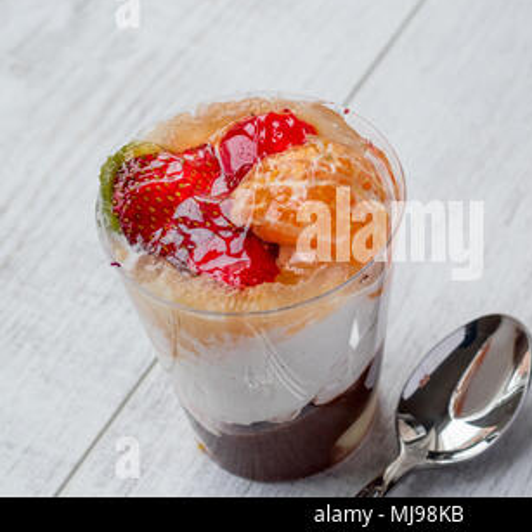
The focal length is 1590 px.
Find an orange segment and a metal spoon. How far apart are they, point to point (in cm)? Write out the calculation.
Orange segment: at (314, 201), depth ≈ 36.8 cm
Metal spoon: at (460, 397), depth ≈ 44.6 cm
Offset across the image ≈ 6.4 cm
Depth offset = 44.6 - 36.8 = 7.8 cm
Total distance = √(offset across the image² + depth offset²) = √(6.4² + 7.8²) = 10.1 cm
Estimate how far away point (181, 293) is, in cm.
37.0
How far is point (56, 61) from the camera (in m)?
0.542
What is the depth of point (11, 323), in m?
0.473
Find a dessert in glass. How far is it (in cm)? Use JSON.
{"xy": [260, 271], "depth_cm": 37.0}
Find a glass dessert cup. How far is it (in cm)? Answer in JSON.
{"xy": [271, 347], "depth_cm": 37.8}
